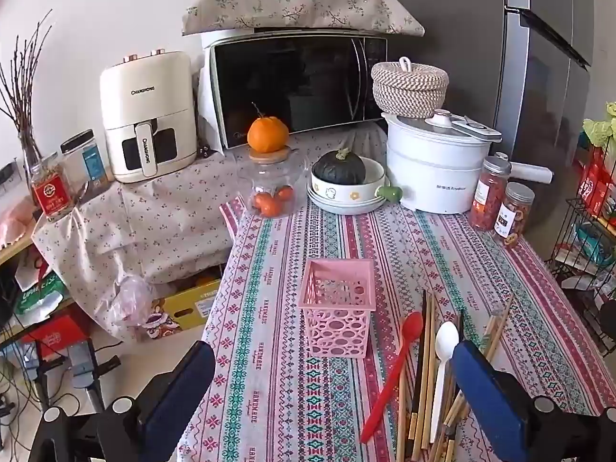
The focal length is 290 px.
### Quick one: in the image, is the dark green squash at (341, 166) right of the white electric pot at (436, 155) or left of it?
left

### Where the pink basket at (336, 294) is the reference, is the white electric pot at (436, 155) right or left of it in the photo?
right

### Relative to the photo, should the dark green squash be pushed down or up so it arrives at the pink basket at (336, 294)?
down

